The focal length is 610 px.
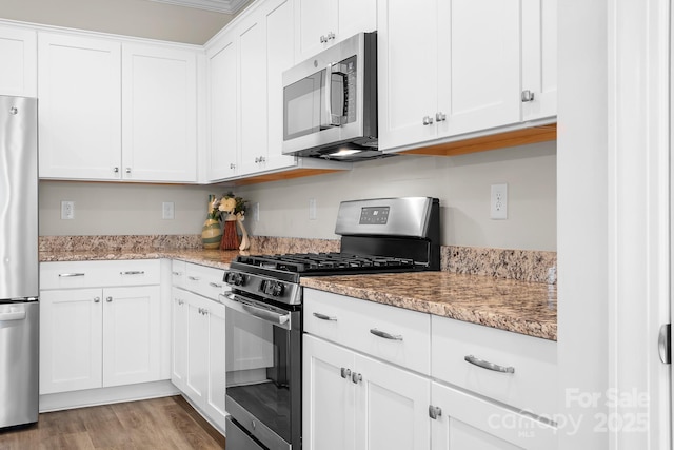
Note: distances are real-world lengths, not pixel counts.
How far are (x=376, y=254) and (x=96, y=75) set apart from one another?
7.87ft

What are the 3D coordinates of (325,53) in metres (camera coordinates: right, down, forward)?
(-0.05, -0.72, 2.57)

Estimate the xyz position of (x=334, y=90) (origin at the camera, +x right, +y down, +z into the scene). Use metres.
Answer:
(-0.01, -0.54, 2.42)

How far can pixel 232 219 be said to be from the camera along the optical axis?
14.0ft

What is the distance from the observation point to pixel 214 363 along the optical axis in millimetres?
3092

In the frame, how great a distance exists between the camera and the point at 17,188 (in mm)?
3258

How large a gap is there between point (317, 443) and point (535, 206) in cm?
109

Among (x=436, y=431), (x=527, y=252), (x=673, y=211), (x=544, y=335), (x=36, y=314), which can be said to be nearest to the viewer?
(x=673, y=211)

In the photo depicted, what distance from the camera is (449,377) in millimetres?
1461

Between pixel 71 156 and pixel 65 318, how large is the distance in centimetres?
103

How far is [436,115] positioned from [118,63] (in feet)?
9.03

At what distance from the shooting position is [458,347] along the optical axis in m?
1.43

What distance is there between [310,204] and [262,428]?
4.80 ft

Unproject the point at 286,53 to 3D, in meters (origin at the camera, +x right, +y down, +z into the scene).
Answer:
(-0.24, -0.84, 2.99)

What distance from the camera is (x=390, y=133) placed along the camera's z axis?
225 centimetres

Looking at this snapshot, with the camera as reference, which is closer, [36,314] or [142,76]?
[36,314]

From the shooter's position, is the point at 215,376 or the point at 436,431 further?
the point at 215,376

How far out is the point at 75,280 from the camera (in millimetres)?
3588

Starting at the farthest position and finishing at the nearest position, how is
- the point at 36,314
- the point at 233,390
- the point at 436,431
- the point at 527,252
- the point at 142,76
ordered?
1. the point at 142,76
2. the point at 36,314
3. the point at 233,390
4. the point at 527,252
5. the point at 436,431

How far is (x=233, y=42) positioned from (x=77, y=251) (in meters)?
1.75

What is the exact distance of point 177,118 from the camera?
13.8ft

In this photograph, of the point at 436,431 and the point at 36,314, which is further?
the point at 36,314

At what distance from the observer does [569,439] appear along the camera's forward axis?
1.07m
